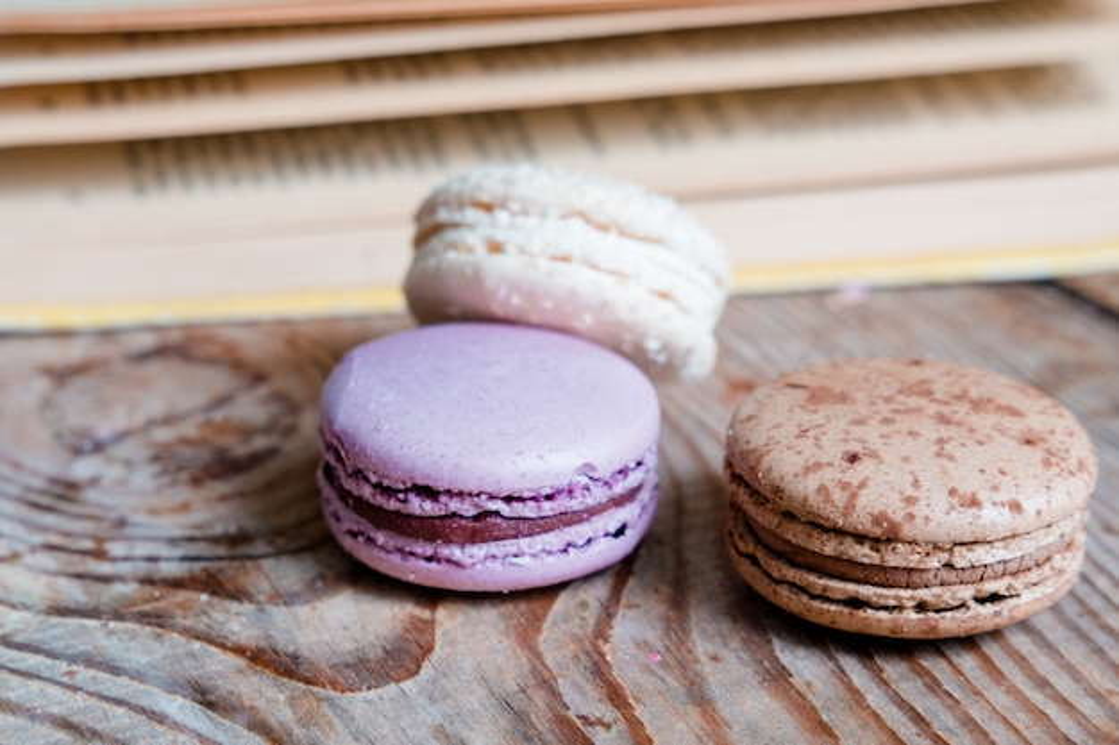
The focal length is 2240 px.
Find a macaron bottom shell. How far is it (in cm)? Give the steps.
Location: (898, 601)
Edge pixels: (740, 576), (1055, 601)
Apparent span = sqrt((1055 - 740)**2 + (601 - 576)**2) = 316 px
Physical span ~ 4.0 cm
Distance from the camera = focal length * physical span / apparent span = 2240 * 4.0 / 316 = 28.4 cm
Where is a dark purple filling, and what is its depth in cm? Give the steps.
Location: (465, 524)
Edge pixels: (340, 499), (633, 499)
Apparent span = 633 - 340 = 293 px
Physical span ~ 3.8 cm
Distance from the camera = focal length * physical span / apparent span = 2240 * 3.8 / 293 = 29.1 cm
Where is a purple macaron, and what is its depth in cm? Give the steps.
Location: (487, 456)
Edge pixels: (326, 452), (655, 460)
Apparent span = sqrt((655 - 326)**2 + (460 - 452)**2) = 329 px
Physical span ~ 4.4 cm
Distance from the camera = focal length * physical span / apparent span = 2240 * 4.4 / 329 = 30.0 cm
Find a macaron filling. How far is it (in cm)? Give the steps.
Location: (898, 552)
Edge pixels: (755, 535), (1069, 549)
Apparent span = sqrt((1069 - 755)**2 + (549 - 535)**2) = 314 px
Physical span ~ 4.0 cm
Distance from the camera = focal length * physical span / apparent span = 2240 * 4.0 / 314 = 28.5 cm
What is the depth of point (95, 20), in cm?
35.9
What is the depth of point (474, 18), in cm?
37.2
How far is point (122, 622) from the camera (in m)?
0.292
